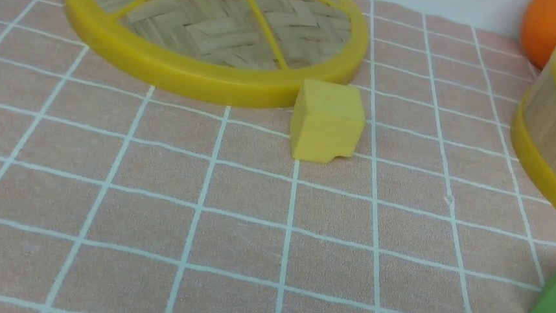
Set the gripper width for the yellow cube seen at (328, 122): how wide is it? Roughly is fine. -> approx. 42 mm
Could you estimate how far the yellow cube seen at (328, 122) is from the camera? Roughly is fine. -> approx. 329 mm
